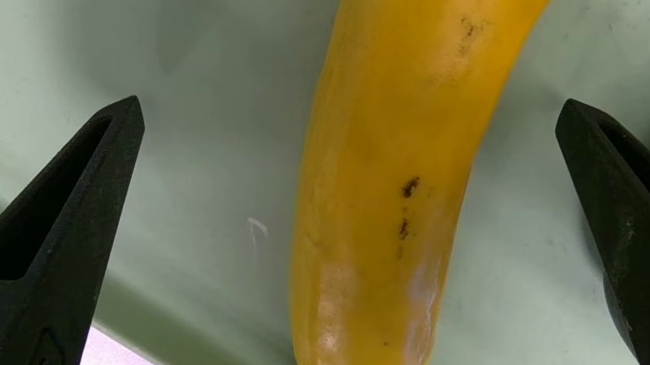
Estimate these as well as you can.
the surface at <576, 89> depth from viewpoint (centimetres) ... 13.1
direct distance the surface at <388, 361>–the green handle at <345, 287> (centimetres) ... not found
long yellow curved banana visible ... yes
